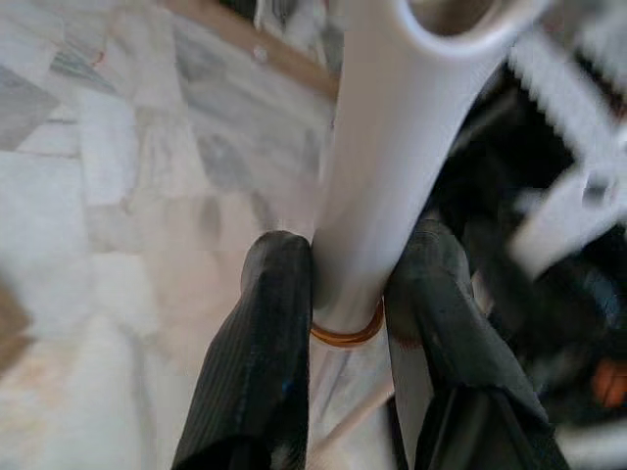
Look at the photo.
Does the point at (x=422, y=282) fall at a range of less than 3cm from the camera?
no
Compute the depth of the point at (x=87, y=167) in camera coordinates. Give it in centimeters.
83.2
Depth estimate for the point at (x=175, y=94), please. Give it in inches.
43.0
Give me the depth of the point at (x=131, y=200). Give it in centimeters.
85.2
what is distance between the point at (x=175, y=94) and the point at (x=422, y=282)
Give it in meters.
1.168
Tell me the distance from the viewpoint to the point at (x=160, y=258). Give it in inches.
32.6
